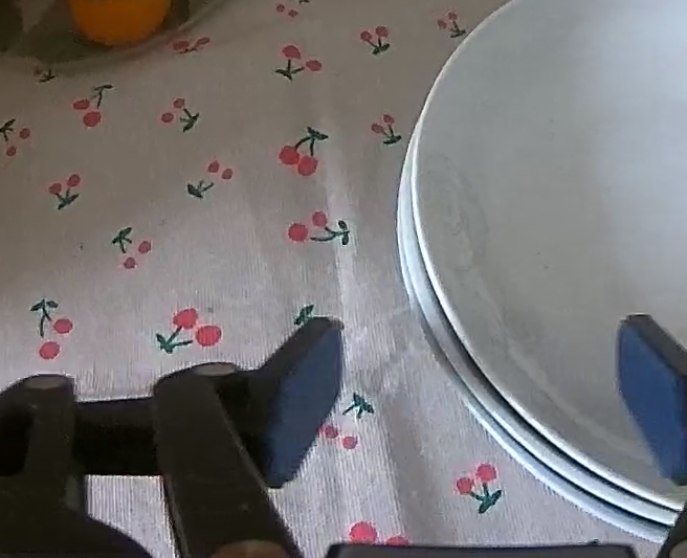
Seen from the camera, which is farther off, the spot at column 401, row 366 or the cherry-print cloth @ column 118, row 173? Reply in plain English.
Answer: The cherry-print cloth @ column 118, row 173 sits farther back.
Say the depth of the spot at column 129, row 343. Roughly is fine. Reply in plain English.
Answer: The camera is 0.20 m from the spot at column 129, row 343.
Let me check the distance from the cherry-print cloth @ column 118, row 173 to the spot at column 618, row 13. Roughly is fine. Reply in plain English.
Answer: Somewhere around 0.16 m.
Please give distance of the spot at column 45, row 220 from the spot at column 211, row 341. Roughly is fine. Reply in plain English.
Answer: approx 0.07 m
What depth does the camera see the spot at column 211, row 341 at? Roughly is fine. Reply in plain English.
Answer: 0.20 m, roughly.
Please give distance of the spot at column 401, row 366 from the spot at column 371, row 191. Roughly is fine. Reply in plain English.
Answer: That's roughly 0.06 m.
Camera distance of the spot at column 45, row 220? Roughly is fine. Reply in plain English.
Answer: Looks like 0.23 m.
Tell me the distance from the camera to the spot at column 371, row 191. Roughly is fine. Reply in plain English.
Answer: It's 0.23 m away.
